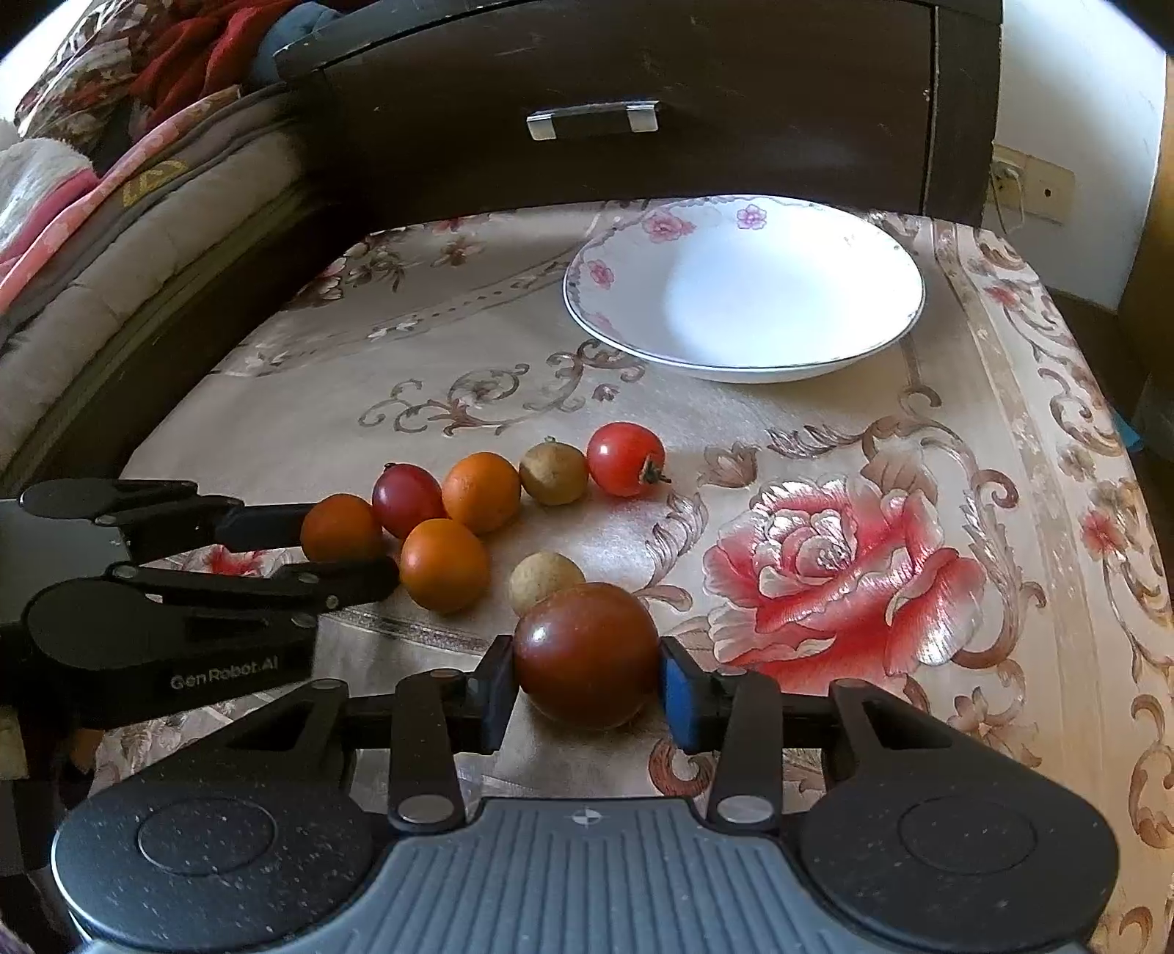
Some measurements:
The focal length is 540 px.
Which horizontal direction in the frame leads the white bowl at x=743, y=289 to the dark red round fruit at x=405, y=498?
Options: right | left
left
left or right: which way does the dark red round fruit at x=405, y=498 go to reach the small red cherry tomato at x=625, y=455?
Options: right | left
right
For the white bowl at x=743, y=289 to reach the dark red round fruit at x=405, y=498, which vertical direction in the image does it need to move?
Options: down | up
down
To get to the white bowl at x=743, y=289, does the small red cherry tomato at x=625, y=455 need to travel up or down in the frame?
Options: up | down
up
Quick check: is the small red cherry tomato at x=625, y=455 less than 4 cm wide?
Options: No | Yes
Yes
